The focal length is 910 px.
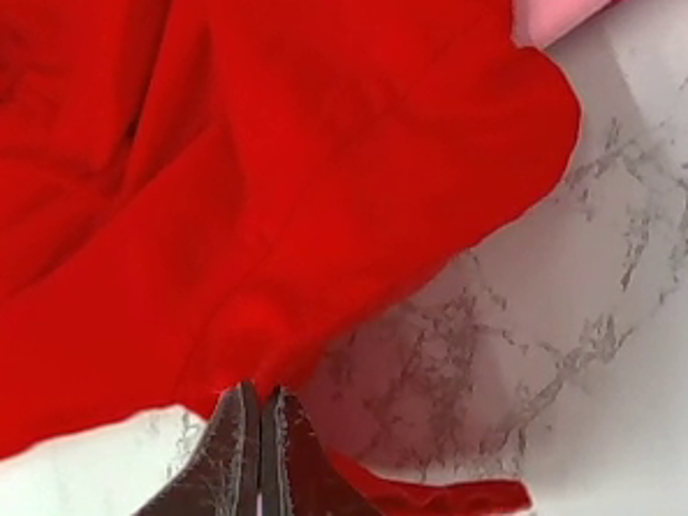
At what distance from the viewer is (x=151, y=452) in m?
0.353

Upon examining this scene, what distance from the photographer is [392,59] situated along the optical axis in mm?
292

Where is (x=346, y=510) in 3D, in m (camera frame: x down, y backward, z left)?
(0.026, -0.094, 0.000)

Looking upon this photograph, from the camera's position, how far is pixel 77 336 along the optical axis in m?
0.362

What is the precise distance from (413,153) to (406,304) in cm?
5.4

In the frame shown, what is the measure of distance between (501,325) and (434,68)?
84 millimetres

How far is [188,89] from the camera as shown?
343 millimetres

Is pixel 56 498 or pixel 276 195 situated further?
pixel 56 498

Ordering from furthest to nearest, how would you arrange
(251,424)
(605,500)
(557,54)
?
(557,54) > (605,500) > (251,424)

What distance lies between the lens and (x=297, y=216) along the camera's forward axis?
31.0cm

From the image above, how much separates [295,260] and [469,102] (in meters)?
0.078

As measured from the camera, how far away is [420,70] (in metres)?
0.288

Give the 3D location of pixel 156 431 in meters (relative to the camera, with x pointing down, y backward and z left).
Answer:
(0.069, -0.354, 0.075)

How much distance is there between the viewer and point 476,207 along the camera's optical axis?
28.2cm

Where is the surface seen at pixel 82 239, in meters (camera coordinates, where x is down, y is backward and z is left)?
(-0.008, -0.378, 0.112)

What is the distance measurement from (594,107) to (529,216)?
4.0 centimetres

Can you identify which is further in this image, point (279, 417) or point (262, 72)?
point (262, 72)

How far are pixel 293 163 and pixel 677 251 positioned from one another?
0.124 meters

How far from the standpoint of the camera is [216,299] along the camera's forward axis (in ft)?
1.111

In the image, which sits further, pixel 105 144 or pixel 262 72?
pixel 105 144

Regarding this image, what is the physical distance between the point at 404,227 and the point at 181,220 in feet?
0.325

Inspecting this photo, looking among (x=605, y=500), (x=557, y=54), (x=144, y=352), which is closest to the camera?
(x=605, y=500)

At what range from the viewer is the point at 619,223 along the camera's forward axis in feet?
0.934
